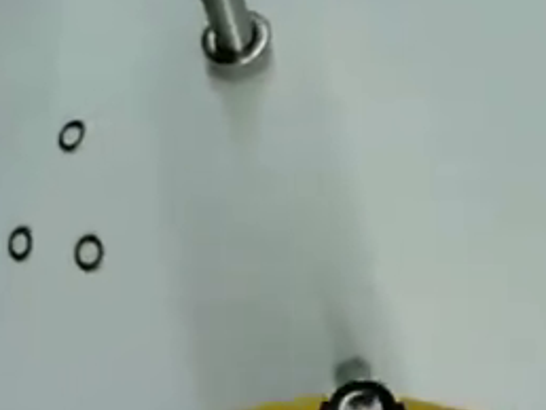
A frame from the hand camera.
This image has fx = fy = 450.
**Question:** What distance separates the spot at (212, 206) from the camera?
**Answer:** Depth: 211mm.

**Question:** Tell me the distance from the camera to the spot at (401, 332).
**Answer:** Around 185mm.

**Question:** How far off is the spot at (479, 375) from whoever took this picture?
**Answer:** 175mm, roughly.

